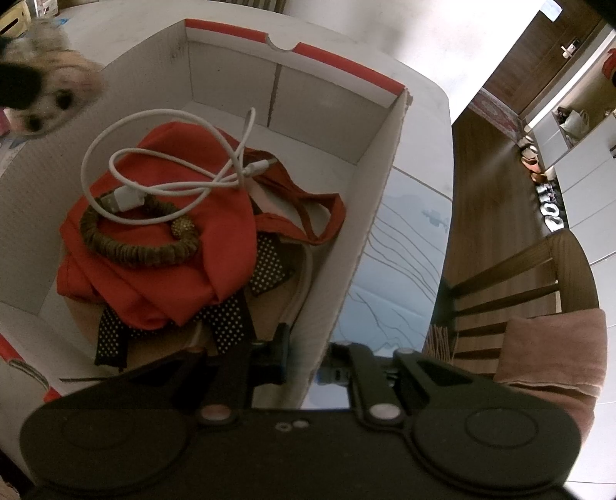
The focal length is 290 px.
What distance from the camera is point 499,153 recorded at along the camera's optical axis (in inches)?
63.22

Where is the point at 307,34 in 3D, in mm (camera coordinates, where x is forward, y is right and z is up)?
(359, 2, 388)

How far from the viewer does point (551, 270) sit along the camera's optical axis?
1354 millimetres

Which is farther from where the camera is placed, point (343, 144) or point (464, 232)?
point (464, 232)

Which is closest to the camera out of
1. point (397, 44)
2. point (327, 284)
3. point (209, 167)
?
point (327, 284)

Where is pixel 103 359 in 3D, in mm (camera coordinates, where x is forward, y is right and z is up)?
(131, -120, -54)

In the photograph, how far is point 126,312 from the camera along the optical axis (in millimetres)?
127

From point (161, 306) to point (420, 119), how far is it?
38.3 centimetres

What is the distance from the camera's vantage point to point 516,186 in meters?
1.526

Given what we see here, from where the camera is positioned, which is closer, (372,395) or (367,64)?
(372,395)

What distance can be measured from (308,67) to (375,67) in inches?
9.96

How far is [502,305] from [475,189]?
3.737 ft

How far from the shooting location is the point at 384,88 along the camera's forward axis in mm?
184

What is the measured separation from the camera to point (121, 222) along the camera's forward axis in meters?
0.137

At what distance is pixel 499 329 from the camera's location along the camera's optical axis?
1.607 feet

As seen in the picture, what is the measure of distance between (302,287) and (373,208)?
0.080 metres

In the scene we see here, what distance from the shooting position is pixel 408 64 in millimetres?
903

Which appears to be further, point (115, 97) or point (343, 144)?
point (343, 144)

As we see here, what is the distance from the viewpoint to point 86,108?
5.33 inches

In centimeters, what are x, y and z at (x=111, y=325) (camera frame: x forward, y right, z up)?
(14.0, -11.7, -3.5)

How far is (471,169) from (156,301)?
5.800ft

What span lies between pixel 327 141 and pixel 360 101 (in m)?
0.063

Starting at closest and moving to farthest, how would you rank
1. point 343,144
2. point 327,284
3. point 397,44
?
1. point 327,284
2. point 343,144
3. point 397,44
